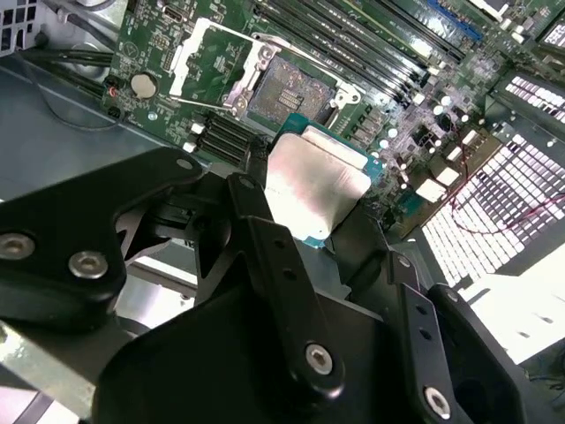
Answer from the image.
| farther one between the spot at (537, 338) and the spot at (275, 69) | The spot at (537, 338) |
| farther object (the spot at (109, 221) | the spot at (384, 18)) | The spot at (384, 18) |
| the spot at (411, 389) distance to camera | 6.6 centimeters |
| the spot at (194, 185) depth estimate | 10.4 centimeters |
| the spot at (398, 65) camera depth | 27.9 centimeters |
